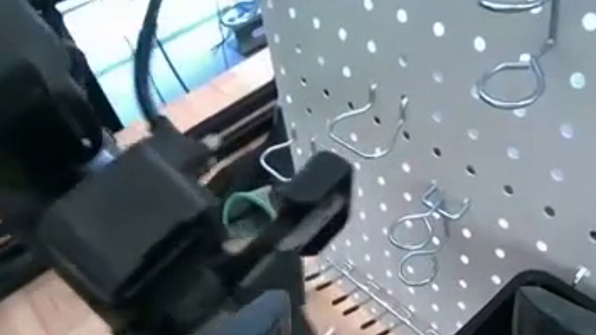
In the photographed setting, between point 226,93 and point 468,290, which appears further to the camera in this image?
point 226,93

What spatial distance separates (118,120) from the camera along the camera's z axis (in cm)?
103.8

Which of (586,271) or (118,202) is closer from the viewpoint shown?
(118,202)

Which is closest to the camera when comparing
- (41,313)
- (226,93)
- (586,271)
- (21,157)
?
(21,157)

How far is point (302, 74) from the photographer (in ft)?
1.317

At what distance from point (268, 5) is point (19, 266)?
473 millimetres

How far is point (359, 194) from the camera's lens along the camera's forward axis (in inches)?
16.63

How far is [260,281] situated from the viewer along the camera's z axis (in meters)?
0.223

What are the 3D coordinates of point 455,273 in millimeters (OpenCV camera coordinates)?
(109, 73, 362)

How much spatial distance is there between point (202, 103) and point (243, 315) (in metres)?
0.786

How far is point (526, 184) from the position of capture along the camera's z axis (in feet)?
0.887

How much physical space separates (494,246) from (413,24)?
0.450 feet

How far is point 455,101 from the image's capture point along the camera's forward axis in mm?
285

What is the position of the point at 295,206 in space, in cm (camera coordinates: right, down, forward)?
(0.0, 1.7, 24.1)

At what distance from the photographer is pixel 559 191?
25.4 cm

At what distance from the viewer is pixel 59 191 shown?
0.805ft

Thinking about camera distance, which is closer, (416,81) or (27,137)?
(27,137)

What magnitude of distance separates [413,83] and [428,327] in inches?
8.80

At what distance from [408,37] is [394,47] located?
0.014 m

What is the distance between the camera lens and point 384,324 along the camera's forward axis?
0.511 m

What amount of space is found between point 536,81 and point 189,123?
25.40 inches

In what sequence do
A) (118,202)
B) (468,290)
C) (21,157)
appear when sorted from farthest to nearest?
1. (468,290)
2. (21,157)
3. (118,202)

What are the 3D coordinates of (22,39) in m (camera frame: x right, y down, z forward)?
(-0.096, -0.044, 0.207)
